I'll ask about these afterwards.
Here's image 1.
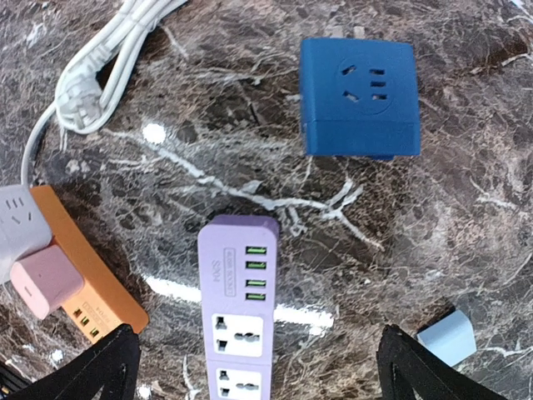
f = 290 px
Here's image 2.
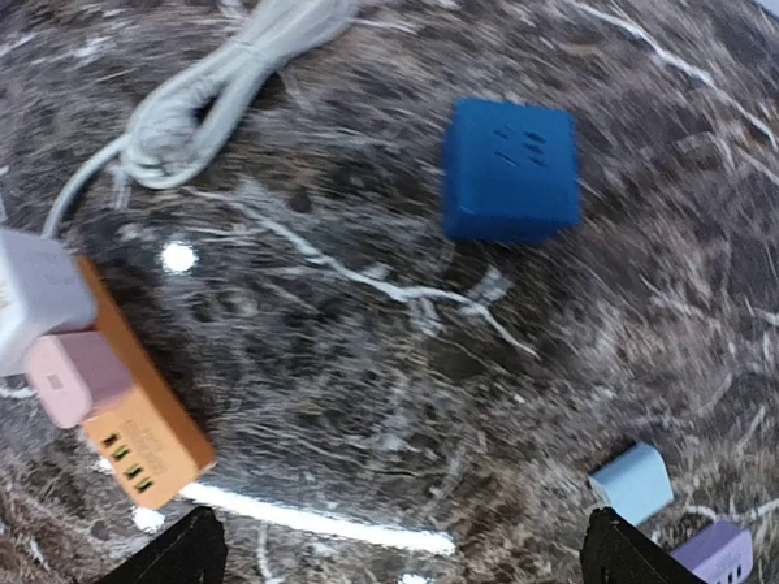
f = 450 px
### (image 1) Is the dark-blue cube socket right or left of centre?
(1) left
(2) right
2

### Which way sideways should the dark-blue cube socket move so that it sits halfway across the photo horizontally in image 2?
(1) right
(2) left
2

